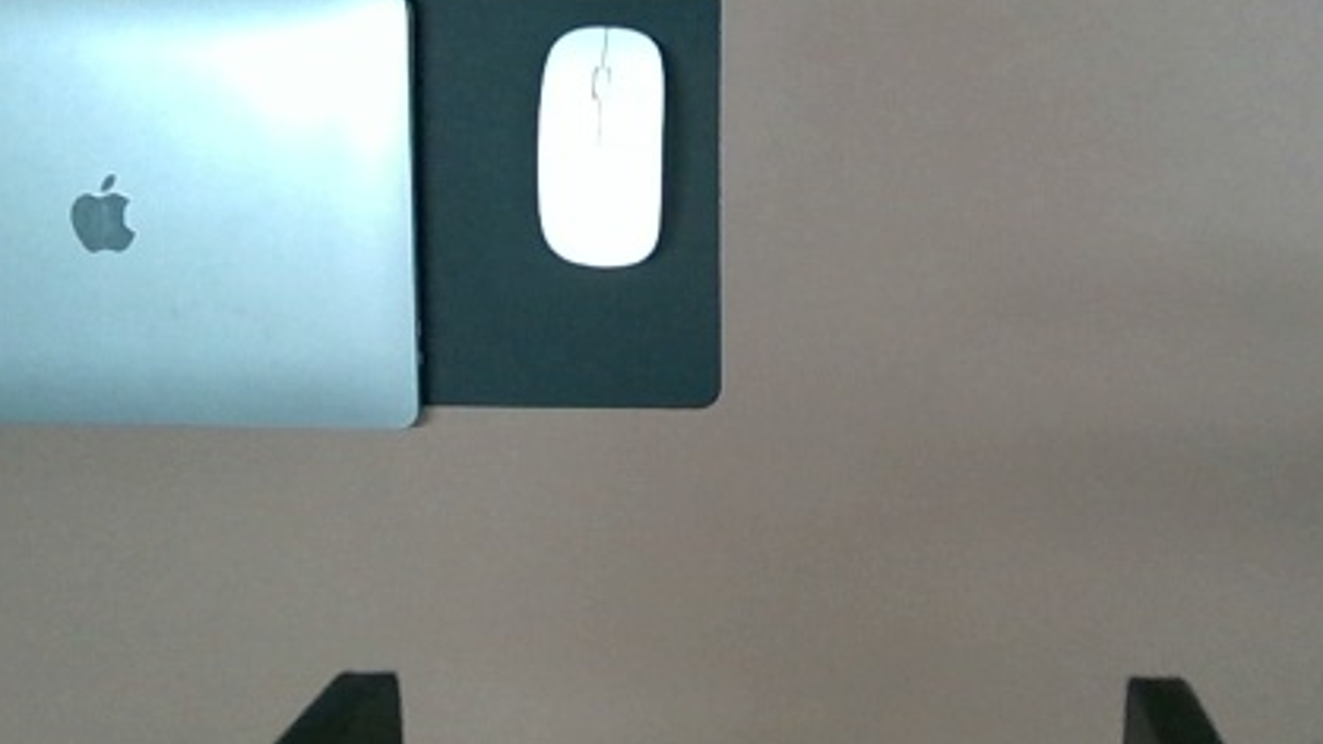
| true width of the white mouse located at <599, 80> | 5.8 centimetres |
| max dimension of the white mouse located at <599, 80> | 11.3 centimetres |
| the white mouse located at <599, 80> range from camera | 57.4 centimetres |
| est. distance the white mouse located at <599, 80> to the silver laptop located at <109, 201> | 24.4 centimetres |
